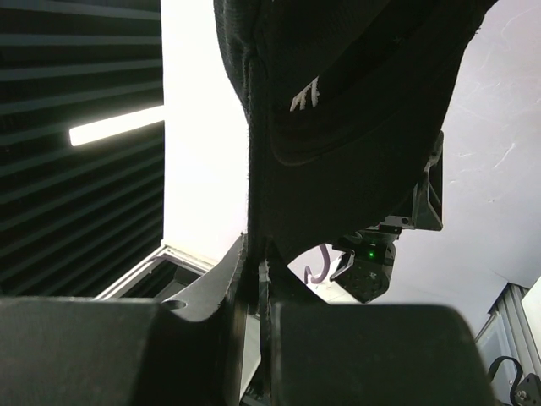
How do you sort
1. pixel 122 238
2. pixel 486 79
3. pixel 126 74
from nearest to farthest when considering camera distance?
pixel 486 79 → pixel 126 74 → pixel 122 238

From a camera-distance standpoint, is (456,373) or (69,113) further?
(69,113)

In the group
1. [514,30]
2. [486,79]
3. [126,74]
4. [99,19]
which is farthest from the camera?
[126,74]

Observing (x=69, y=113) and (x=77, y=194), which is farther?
(x=77, y=194)

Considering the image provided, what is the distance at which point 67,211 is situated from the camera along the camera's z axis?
7.083 feet

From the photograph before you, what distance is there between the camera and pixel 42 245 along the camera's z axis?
2.066 metres

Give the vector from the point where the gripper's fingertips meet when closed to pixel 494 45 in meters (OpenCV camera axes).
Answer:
(0.386, -0.292, 0.404)

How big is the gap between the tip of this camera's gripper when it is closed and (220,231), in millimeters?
868

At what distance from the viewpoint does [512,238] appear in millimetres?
681

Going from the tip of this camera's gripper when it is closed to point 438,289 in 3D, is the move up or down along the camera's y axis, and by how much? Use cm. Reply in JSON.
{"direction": "down", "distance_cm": 18.2}

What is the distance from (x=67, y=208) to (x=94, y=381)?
2515 mm

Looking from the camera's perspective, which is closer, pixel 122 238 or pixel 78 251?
pixel 78 251

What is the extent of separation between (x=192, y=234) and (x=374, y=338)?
1.065m

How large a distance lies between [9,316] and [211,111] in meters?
0.858

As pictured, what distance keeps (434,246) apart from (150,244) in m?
2.895

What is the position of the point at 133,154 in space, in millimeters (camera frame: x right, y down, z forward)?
(-1058, -414, 2535)

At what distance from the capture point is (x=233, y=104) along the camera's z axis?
806 mm

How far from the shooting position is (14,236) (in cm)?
186.7

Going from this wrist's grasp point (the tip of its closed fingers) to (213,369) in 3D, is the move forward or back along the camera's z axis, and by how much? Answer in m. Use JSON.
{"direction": "back", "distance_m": 0.082}

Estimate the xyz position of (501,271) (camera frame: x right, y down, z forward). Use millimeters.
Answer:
(509, 141, 722)

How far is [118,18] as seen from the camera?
72.87 inches

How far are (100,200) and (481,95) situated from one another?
238.7cm

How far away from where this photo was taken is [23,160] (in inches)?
67.93

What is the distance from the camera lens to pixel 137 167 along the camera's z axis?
101.24 inches

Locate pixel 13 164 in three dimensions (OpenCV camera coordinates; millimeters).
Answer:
(-1325, -224, 1682)

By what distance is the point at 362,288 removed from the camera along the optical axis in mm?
432

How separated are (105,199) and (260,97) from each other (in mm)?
2596
